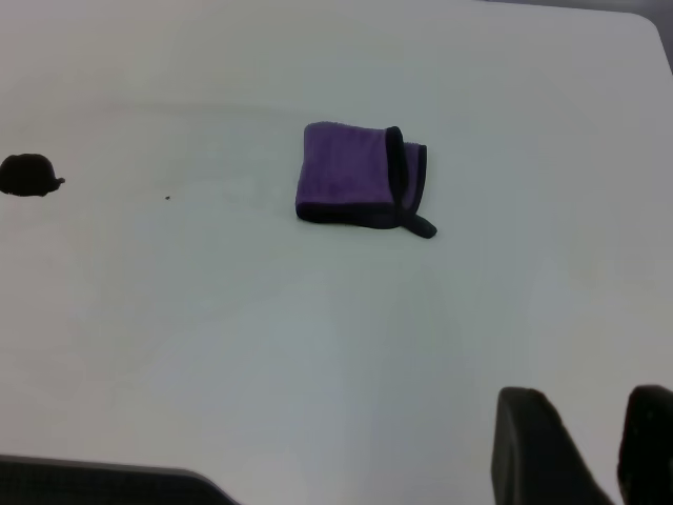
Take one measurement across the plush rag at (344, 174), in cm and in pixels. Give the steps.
True size ≈ 11.5 cm
Edge pixels: (301, 169), (424, 184)
Size in pixels = √((424 - 301)² + (184 - 169)²) = 124 px
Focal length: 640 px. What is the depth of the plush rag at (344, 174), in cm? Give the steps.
Depth = focal length · true size / size in pixels = 640 · 11.5 / 124 = 59.4 cm
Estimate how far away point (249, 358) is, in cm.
50.7
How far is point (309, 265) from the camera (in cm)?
55.6
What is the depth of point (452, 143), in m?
0.64
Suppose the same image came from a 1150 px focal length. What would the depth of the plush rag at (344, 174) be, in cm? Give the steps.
Depth = focal length · true size / size in pixels = 1150 · 11.5 / 124 = 106.7 cm
